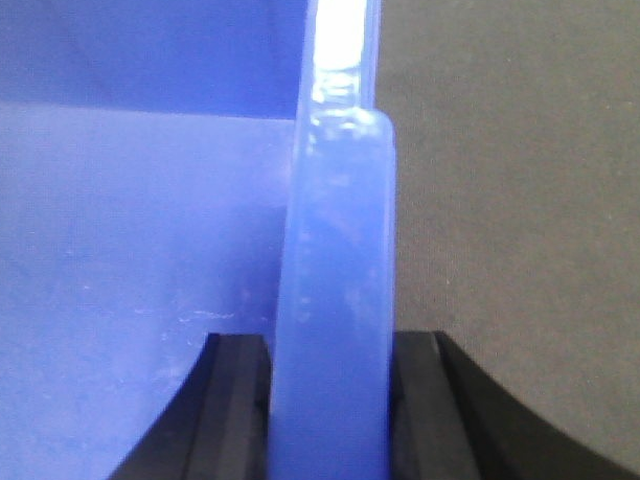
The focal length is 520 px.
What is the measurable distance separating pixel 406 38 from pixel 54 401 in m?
0.503

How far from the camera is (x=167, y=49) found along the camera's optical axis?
10.15 inches

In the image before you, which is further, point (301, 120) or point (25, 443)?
point (25, 443)

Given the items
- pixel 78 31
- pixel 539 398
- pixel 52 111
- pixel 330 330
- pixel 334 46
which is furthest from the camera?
pixel 539 398

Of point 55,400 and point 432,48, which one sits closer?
point 55,400

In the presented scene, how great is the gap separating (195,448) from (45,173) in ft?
0.898

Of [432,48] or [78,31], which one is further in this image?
[432,48]

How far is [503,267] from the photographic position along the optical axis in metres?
0.463

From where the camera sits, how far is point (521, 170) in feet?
1.655

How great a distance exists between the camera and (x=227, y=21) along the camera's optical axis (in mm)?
234

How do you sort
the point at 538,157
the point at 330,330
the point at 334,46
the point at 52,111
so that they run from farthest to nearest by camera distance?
the point at 538,157, the point at 52,111, the point at 334,46, the point at 330,330

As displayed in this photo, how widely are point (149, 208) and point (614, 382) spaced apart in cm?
37.9

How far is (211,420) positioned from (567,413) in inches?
15.78

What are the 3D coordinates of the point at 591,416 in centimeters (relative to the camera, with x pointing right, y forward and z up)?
(21.1, 41.0, -13.8)

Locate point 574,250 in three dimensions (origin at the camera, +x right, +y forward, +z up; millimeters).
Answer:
(228, 469, -9)

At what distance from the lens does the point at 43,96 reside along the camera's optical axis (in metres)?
0.304

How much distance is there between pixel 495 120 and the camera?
53.1 cm

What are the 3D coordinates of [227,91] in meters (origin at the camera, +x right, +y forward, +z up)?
(-0.052, 0.286, 0.083)

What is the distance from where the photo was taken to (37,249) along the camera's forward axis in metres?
0.289

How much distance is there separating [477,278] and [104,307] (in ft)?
1.025

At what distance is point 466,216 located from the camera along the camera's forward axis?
0.485 meters

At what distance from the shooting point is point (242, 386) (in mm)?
96

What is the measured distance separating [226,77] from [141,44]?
0.145ft
